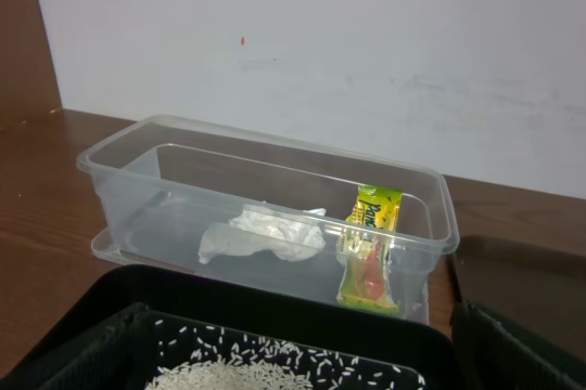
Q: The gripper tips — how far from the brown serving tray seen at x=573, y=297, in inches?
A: 15.9
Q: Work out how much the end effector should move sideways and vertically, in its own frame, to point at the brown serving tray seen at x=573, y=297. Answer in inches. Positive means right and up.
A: (11.3, -7.4)
